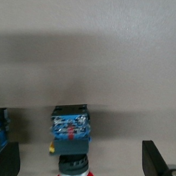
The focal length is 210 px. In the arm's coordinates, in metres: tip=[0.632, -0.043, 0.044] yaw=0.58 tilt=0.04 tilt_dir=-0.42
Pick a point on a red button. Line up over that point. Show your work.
Red button: at (71, 154)
Where the gripper would land: (82, 129)
Offset right in the image ~ -0.011 m
Offset up in the image ~ -0.025 m
Image right, in the arm's axes = (cos(yaw), sin(yaw)) = (cos(0.58), sin(0.58)) = (0.836, 0.548)
Image up, in the arm's axes = (-sin(yaw), cos(yaw)) = (-0.548, 0.836)
Move = offset right * image right + offset up * image up = -0.011 * (0.836, 0.548) + (-0.025) * (-0.548, 0.836) = (0.005, -0.027) m
Goal = tip + move = (0.632, -0.043) + (0.005, -0.027) = (0.637, -0.070) m
Distance to move = sqrt(0.005**2 + (-0.027)**2) = 0.027 m
Lined up before moving (within 0.02 m)? 0.027 >= 0.02, so no
